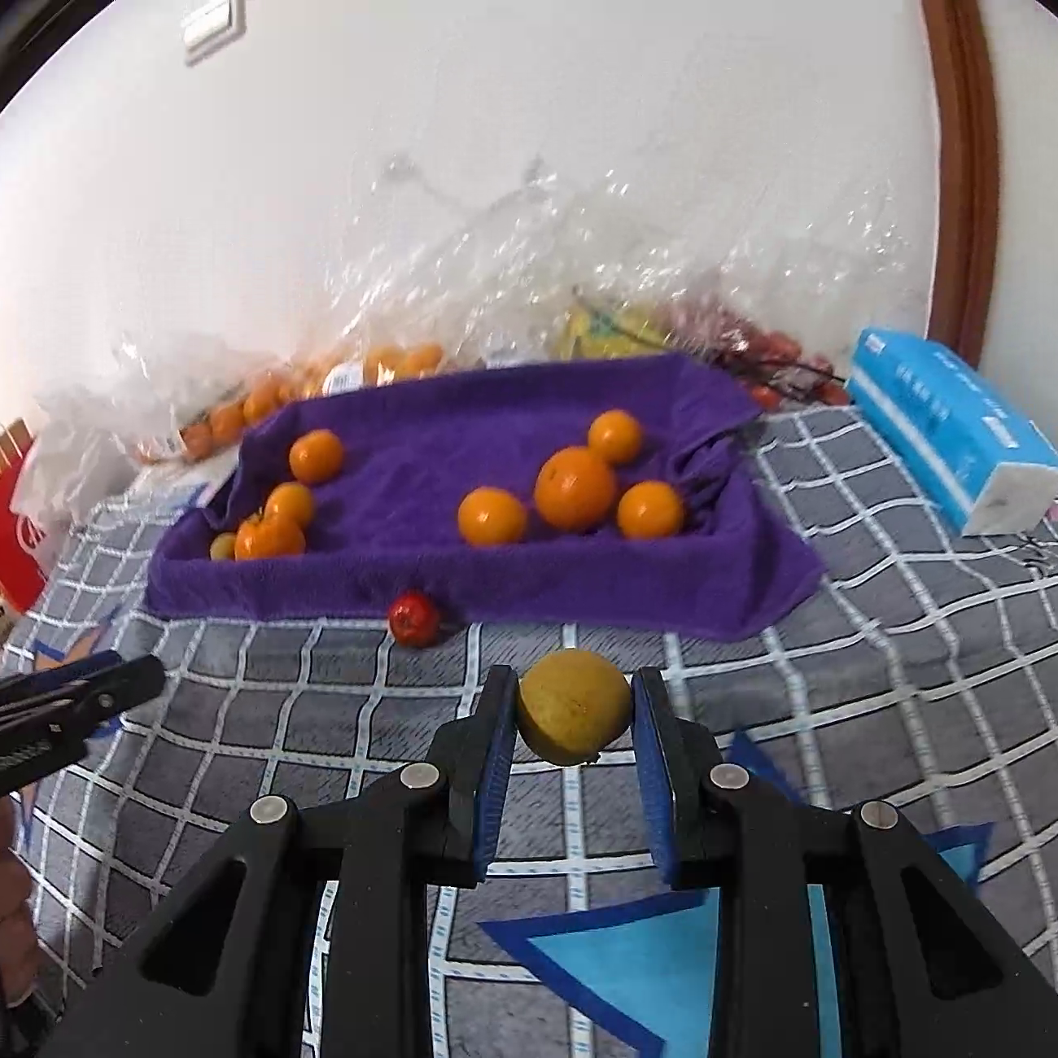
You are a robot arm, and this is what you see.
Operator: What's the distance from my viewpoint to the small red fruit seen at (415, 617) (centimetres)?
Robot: The small red fruit seen at (415, 617) sits about 20.7 centimetres away.
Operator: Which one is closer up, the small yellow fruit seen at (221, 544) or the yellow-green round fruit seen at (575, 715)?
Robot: The yellow-green round fruit sits closer.
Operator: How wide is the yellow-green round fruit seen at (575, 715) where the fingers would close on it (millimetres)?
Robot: About 27 millimetres across.
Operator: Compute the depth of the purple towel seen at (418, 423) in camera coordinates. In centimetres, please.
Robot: Maybe 36.8 centimetres.
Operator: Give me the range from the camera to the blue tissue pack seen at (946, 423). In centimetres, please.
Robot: About 22.0 centimetres.
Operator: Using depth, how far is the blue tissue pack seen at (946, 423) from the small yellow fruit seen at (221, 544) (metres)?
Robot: I get 0.437 metres.
